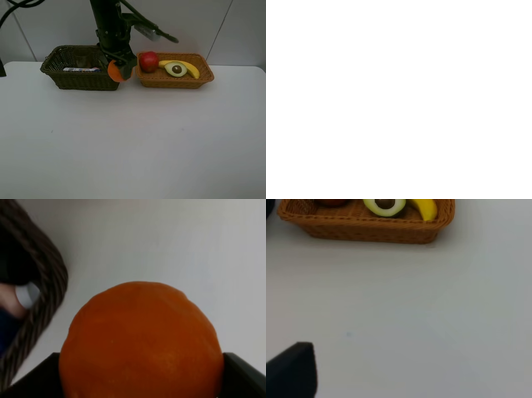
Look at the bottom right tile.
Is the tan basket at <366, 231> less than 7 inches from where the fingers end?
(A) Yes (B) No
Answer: (B) No
